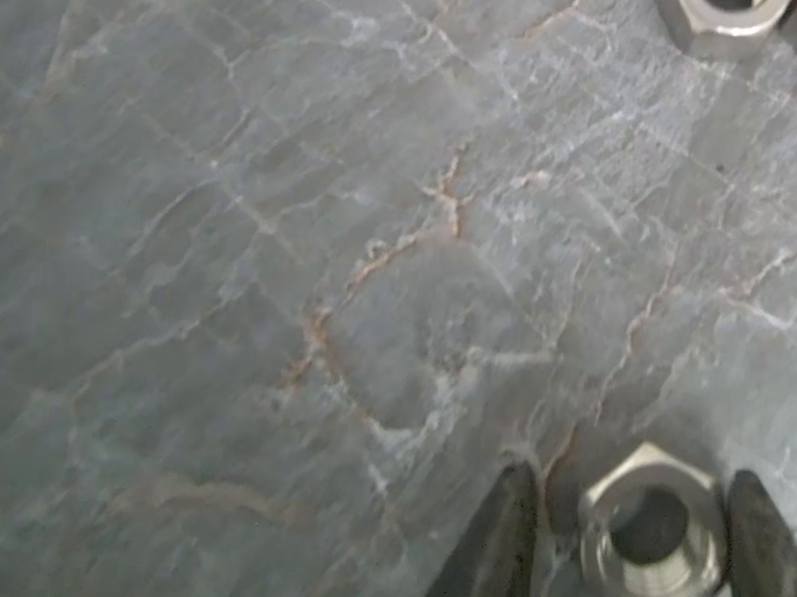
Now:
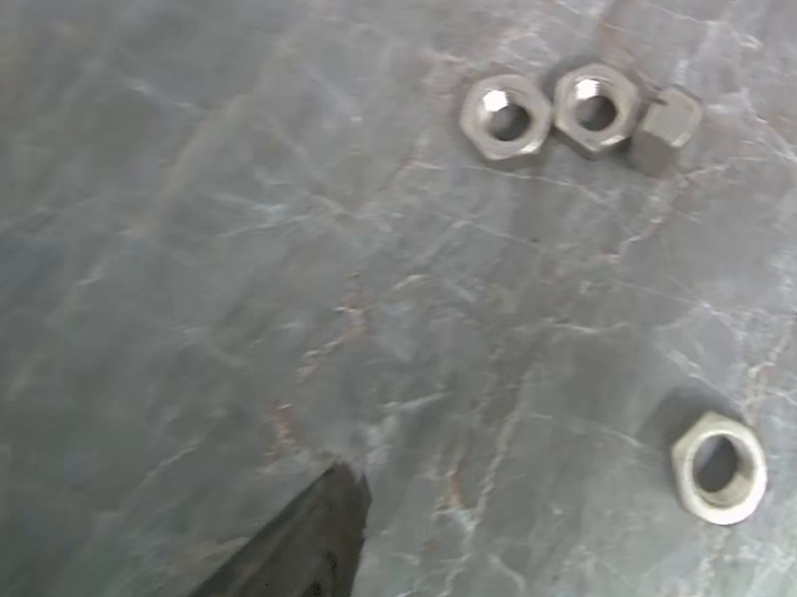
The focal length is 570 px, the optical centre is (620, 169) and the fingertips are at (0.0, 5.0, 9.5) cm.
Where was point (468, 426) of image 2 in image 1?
[580, 413]
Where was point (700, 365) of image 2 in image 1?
out of view
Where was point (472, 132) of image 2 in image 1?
out of view
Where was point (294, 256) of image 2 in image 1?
[378, 98]
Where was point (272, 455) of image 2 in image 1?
[292, 376]
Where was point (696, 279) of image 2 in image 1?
out of view
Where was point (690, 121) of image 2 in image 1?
out of view
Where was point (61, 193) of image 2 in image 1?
out of view
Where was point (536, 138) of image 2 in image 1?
[769, 19]
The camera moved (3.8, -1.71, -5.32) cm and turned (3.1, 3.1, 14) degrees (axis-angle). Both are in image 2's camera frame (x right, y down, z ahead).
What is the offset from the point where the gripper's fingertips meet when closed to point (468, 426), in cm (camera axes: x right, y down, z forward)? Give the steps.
Match in image 1: (580, 413)
Lens distortion: small
Corrected for the turn = (580, 413) rotated by (-3.1, -3.1, -14) degrees = (614, 457)
Shift in x = 614 − 468 = 146 px
Pixels from centre = 614 − 620 = -6 px
Depth = (focal length × move right − pixels from centre × move ahead) ÷ shift = (570 × 3.8 − (-6) × (-5.32)) ÷ 146 = (2166 − 31.92) ÷ 146 = 2134.08 ÷ 146 = 14.6 cm
Right of the camera ≈ -3.9 cm
Down from the camera ≈ 6.2 cm
Offset = (right, down, depth) − fingertips = (-3.9, 6.2, 14.6) − (0.0, 5.0, 9.5) = (-3.9, 1.2, 5.1) cm
If I closed now, would that point be between the fingertips? no
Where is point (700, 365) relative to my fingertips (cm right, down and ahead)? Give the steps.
Match in image 1: out of view, so can't triangulate
Estimated depth ≈ 15.9 cm
Right of the camera ≈ 2.2 cm
Down from the camera ≈ 5.1 cm
Offset = (right, down, depth) − fingertips = (2.2, 5.1, 15.9) − (0.0, 5.0, 9.5) = (2.2, 0.1, 6.4) cm
If I closed now, would that point be between the fingertips? no
